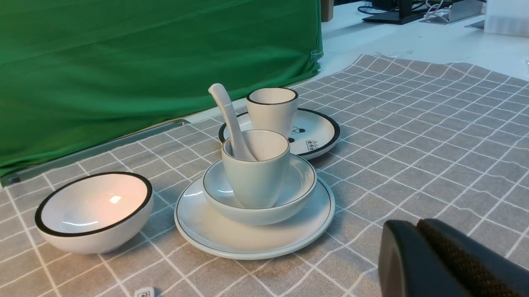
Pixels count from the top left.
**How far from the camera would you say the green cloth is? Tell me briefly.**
The depth is 0.568 m.

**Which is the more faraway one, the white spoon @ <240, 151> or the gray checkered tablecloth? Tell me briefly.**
The gray checkered tablecloth is more distant.

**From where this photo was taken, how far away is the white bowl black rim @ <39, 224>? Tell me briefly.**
Maybe 0.353 m.

